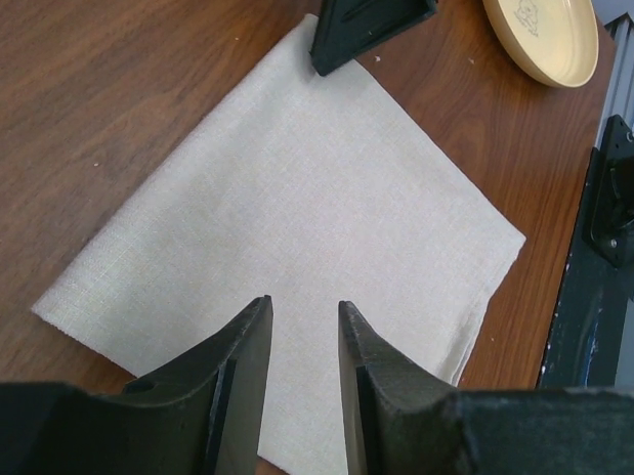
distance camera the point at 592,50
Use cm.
46.4 cm.

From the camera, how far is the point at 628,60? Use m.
It's about 0.565 m away.

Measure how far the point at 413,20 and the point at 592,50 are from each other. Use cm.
Around 36.8 cm.

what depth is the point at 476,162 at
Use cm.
Close to 36.0 cm.

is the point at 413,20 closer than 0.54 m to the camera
yes

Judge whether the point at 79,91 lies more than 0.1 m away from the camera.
yes

